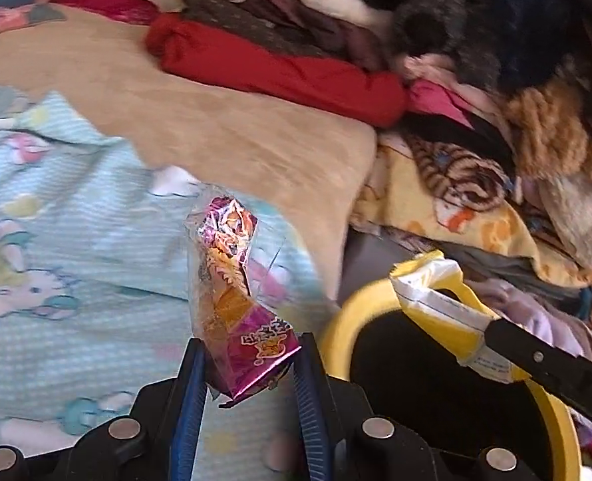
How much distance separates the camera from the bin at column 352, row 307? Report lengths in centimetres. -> 29.3 cm
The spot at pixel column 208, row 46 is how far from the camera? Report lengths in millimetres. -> 664 mm
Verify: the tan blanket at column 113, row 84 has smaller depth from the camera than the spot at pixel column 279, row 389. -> No
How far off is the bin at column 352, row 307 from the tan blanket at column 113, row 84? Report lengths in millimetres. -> 507 mm
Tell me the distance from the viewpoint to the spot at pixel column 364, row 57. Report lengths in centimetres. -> 82.5 cm
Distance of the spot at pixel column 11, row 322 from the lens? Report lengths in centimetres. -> 19.7 cm
